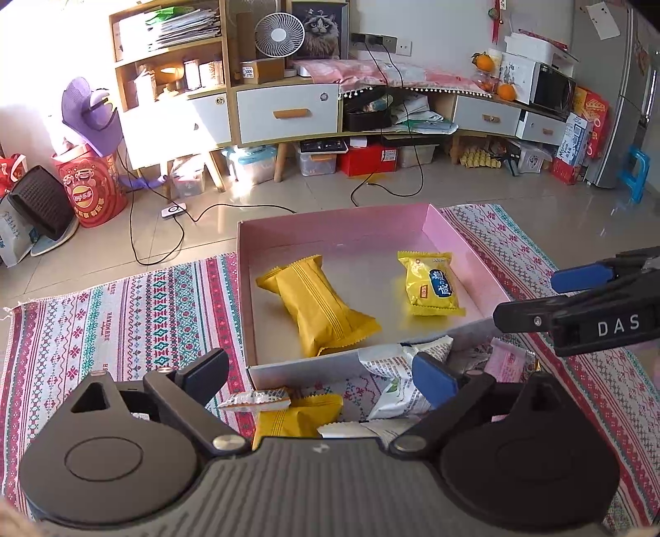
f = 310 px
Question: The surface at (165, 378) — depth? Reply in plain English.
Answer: Measured from the camera, the surface at (165, 378) is 8.8 cm away.

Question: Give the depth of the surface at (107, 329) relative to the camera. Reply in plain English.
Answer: The z-distance from the camera to the surface at (107, 329) is 28.6 cm.

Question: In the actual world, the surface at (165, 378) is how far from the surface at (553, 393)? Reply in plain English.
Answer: A string stretched from the surface at (165, 378) to the surface at (553, 393) would measure 12.3 cm.

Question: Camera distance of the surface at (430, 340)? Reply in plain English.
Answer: The z-distance from the camera to the surface at (430, 340) is 23.8 cm.

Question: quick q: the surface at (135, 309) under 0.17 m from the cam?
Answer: Nope.

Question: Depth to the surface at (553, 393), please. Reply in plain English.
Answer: From where the picture was taken, the surface at (553, 393) is about 6.9 cm away.

